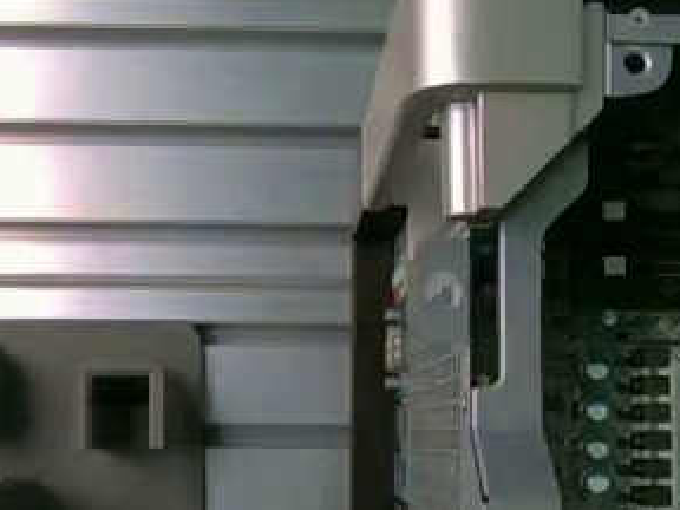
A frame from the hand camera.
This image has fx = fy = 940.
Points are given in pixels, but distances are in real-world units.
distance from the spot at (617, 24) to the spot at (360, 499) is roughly 0.193 metres
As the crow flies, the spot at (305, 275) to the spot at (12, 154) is 0.125 metres.
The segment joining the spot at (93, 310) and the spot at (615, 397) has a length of 0.202 metres.
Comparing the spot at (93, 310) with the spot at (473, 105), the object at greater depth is the spot at (93, 310).
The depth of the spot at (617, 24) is 0.216 metres.
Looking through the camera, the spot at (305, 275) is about 0.370 metres away.
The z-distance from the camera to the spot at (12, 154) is 0.372 metres.
